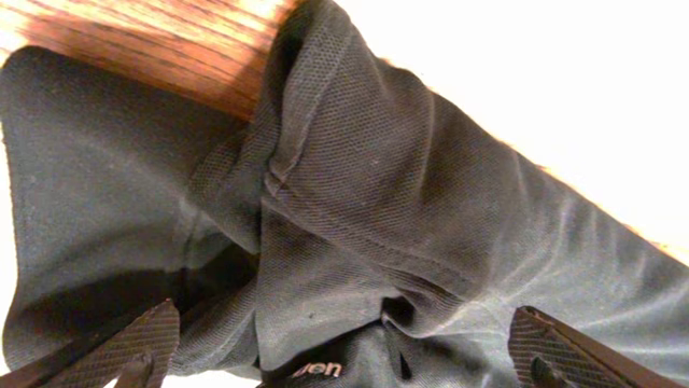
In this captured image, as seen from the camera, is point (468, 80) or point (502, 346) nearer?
point (468, 80)

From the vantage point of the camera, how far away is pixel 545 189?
13.6 cm

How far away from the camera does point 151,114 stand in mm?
109

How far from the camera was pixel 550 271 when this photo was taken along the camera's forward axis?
0.489 feet

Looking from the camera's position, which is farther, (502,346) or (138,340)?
(502,346)

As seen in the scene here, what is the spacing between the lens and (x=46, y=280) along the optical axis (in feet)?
0.47

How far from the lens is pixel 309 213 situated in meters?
0.11

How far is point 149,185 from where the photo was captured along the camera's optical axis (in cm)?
12.2

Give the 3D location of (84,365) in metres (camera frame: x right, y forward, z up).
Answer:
(-0.048, 0.063, -0.031)

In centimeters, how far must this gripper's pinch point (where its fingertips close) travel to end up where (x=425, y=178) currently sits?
5.1

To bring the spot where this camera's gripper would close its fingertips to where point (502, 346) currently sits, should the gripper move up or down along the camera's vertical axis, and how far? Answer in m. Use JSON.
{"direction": "down", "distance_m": 0.052}

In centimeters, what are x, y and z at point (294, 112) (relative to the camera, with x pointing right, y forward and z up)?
(-1.4, 9.5, 2.3)

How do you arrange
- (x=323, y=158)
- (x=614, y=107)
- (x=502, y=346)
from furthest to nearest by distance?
(x=502, y=346), (x=614, y=107), (x=323, y=158)

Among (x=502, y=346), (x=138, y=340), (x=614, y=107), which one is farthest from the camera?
(x=502, y=346)

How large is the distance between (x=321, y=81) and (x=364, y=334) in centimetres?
12.4

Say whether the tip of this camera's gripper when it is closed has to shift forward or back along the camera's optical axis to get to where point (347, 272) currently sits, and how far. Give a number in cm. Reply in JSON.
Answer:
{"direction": "forward", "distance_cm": 3.2}

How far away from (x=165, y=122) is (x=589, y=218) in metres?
0.17

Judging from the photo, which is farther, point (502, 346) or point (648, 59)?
point (502, 346)

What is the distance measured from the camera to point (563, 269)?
152 millimetres

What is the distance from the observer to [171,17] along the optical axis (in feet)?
0.33

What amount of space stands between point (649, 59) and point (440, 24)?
74mm

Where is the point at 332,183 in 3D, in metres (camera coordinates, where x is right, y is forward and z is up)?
(-0.004, 0.106, 0.004)

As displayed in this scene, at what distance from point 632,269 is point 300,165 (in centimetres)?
16.9

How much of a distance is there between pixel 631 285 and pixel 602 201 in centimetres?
5.3

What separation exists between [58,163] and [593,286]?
8.90 inches

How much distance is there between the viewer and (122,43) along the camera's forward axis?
0.10m

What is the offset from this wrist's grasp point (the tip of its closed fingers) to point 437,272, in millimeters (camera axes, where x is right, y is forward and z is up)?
(32, 23, 8)
